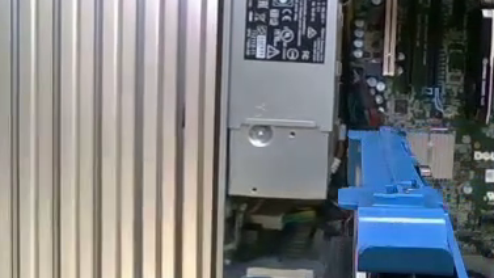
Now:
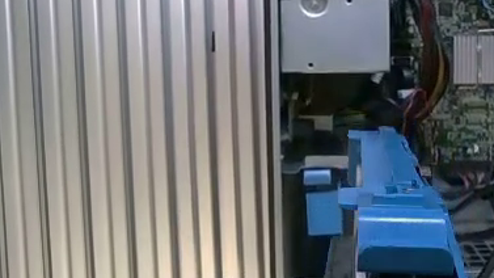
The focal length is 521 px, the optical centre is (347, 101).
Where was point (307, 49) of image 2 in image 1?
[252, 174]
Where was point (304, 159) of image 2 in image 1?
[246, 270]
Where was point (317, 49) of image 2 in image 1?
[261, 175]
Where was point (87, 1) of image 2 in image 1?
[66, 74]
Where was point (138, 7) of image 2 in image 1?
[114, 82]
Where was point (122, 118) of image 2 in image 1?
[94, 185]
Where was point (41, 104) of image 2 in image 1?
[18, 166]
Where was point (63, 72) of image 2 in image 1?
[41, 138]
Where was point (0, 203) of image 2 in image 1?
out of view
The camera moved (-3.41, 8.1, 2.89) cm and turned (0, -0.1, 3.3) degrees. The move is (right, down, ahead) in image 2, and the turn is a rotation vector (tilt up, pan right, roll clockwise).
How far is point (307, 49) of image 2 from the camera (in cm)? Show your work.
Same point in image 1: (252, 174)
Lens distortion: small
Corrected for the turn = (252, 174) rotated by (0, 0.1, -3.3) degrees = (257, 179)
Disparity in y = 179 − 49 = 130 px
Pixels from centre = 179 − 101 = 78 px
Depth = (focal length × move down − pixels from centre × move ahead) ÷ disparity = (521 × 8.1 − 78 × 2.89) ÷ 130 = (4220.1 − 225.42) ÷ 130 = 3994.68 ÷ 130 = 30.7 cm
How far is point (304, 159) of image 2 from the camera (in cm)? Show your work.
Same point in image 1: (246, 270)
Lens distortion: small
Corrected for the turn = (246, 270) rotated by (0, 0.1, -3.3) degrees = (257, 275)
Disparity in y = 275 − 159 = 116 px
Pixels from centre = 275 − 101 = 174 px
Depth = (focal length × move down − pixels from centre × move ahead) ÷ disparity = (521 × 8.1 − 174 × 2.89) ÷ 116 = (4220.1 − 502.86) ÷ 116 = 3717.24 ÷ 116 = 32.0 cm
